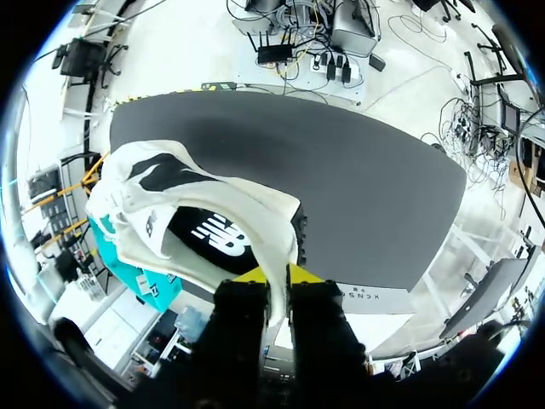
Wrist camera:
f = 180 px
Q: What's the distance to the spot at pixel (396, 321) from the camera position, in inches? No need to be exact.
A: 13 inches
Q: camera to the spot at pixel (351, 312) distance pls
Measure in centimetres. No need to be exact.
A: 34 centimetres
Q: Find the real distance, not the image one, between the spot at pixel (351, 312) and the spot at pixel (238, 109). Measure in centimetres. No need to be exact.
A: 53 centimetres
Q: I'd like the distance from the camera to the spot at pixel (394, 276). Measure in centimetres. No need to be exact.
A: 40 centimetres
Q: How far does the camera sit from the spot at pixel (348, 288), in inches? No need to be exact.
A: 16 inches
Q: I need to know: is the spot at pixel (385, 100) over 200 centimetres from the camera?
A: Nope
